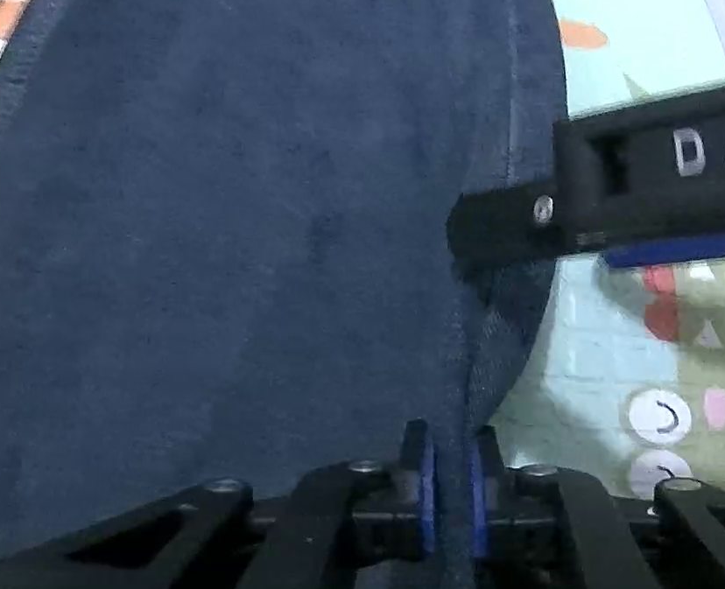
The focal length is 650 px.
- From this vantage point, how far off is the dark trousers seen at (240, 151)? Answer in m.
- approximately 0.239 m
- Work out how far the spot at pixel (17, 480) is from the camera's viewpoint. Answer in m.
- approximately 0.176 m
- Which is at a greater distance from the camera, the spot at pixel (277, 164) or the spot at pixel (512, 344)?
- the spot at pixel (277, 164)
